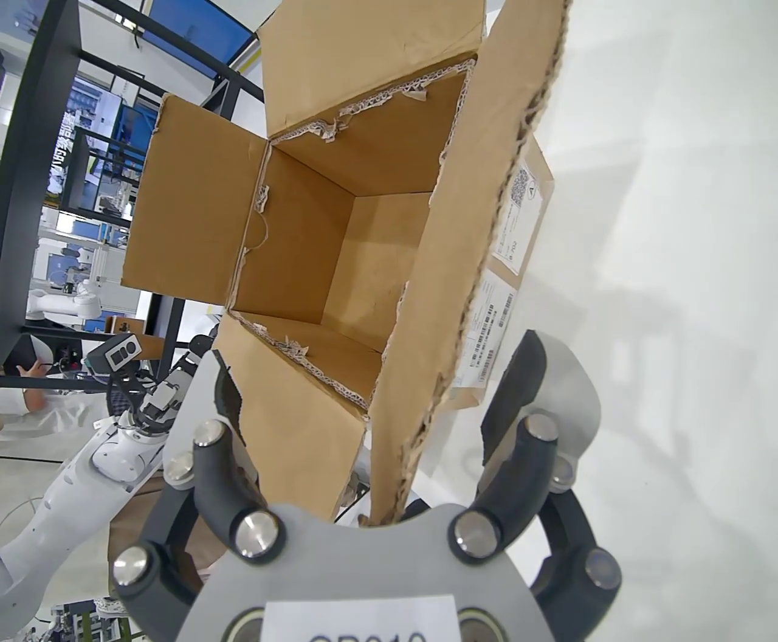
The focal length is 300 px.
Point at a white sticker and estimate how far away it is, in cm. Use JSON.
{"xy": [403, 618], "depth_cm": 5.0}
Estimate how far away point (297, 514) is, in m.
0.063
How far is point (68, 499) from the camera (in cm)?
40.2
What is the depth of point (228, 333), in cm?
36.9
